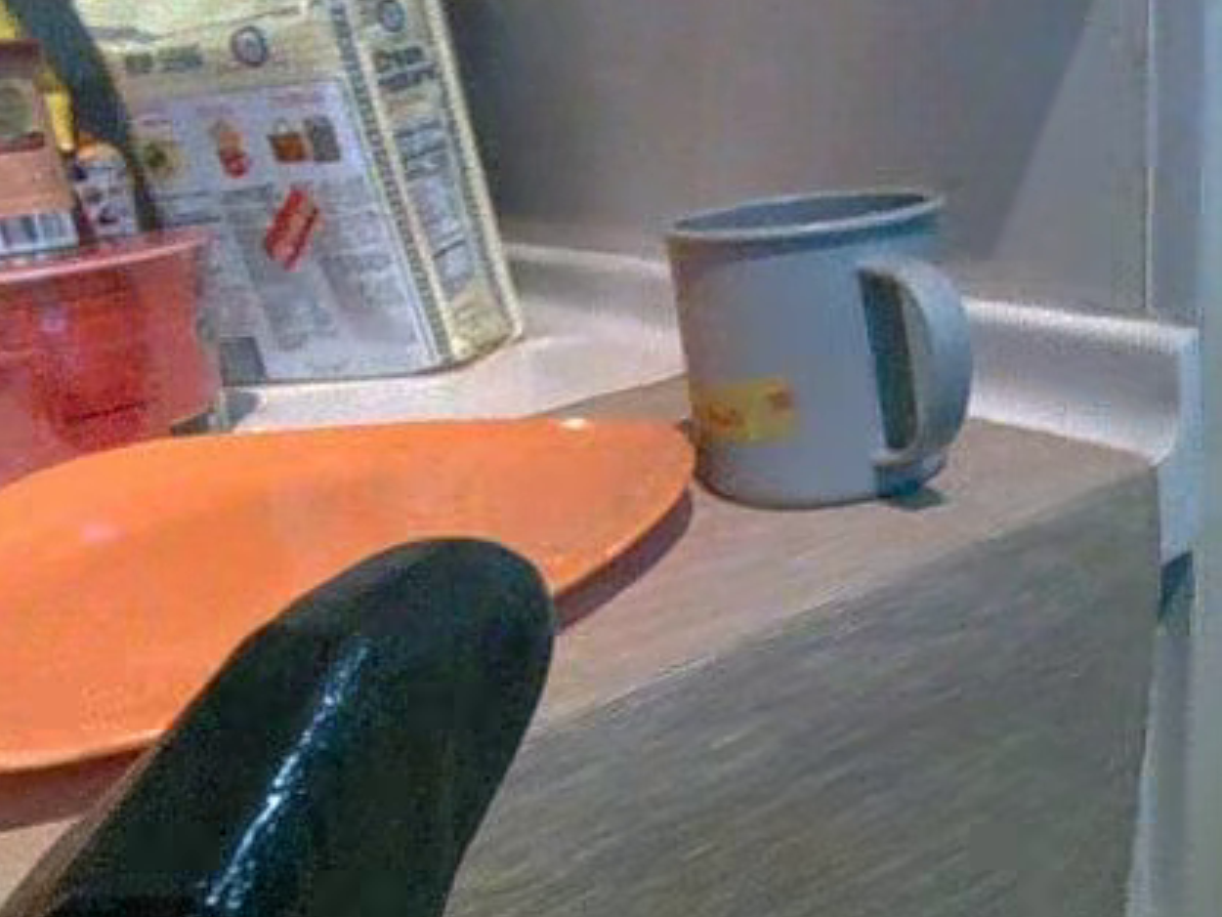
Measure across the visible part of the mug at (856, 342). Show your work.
Physical size: about 7.8 cm
Edge pixels: (690, 367), (966, 327)
Size in the image = sqrt((966 - 690)^2 + (367 - 327)^2) = 279 px
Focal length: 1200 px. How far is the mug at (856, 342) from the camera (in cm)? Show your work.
Distance = focal length * physical size / size in the image = 1200 * 7.8 / 279 = 33.5 cm
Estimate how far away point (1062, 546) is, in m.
0.320
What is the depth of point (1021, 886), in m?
0.359
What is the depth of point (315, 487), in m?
0.382
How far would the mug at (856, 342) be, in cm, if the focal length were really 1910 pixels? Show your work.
Distance = focal length * physical size / size in the image = 1910 * 7.8 / 279 = 53.4 cm
